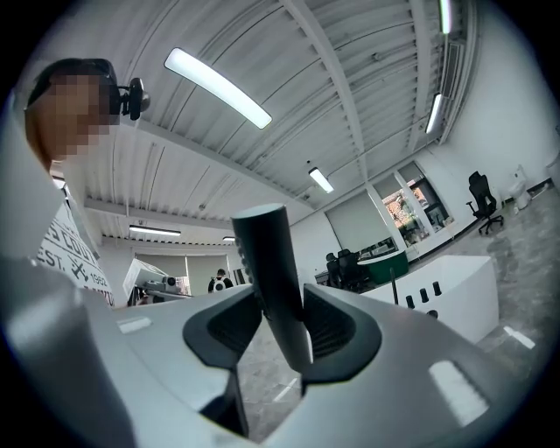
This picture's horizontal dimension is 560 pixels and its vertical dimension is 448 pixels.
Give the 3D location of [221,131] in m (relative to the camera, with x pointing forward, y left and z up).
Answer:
(1.406, 0.807, 1.161)

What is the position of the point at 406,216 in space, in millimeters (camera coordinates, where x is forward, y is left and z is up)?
(2934, -3489, 135)

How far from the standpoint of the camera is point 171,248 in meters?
3.528

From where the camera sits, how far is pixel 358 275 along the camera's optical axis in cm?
281.6

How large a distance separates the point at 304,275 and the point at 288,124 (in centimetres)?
431.3

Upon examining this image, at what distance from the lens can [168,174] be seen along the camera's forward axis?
158.7 cm

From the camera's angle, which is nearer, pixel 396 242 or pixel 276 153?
pixel 276 153

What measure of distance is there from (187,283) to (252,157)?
4553 millimetres

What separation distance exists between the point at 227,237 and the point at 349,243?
3793 millimetres

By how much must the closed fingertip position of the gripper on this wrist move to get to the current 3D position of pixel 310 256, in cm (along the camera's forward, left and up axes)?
(425.6, -89.9, -116.8)

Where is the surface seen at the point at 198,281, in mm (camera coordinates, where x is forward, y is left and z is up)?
(3999, 3114, -2176)

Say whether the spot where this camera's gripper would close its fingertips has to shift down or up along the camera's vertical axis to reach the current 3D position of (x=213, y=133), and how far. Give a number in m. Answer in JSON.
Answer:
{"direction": "up", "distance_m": 1.184}

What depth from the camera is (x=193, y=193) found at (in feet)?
7.149

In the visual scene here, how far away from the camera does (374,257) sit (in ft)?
11.229

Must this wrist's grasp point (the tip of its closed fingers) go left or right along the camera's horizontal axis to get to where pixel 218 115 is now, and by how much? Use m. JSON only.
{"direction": "left", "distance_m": 0.772}

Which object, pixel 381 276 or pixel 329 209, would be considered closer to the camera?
pixel 381 276

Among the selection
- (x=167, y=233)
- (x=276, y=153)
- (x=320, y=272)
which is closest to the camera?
(x=276, y=153)

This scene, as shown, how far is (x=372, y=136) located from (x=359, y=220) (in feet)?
7.986

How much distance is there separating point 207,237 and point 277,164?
11.498 feet

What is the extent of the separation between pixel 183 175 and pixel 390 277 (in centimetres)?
468.8

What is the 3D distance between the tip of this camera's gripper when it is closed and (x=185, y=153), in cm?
197.2

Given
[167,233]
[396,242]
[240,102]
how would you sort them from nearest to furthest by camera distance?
[240,102], [167,233], [396,242]

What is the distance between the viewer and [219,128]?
1345mm

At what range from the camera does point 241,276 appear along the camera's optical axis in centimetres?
498.3

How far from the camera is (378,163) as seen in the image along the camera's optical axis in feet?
10.107

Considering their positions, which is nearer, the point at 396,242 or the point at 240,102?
the point at 240,102

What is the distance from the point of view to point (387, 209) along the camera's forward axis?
320.8cm
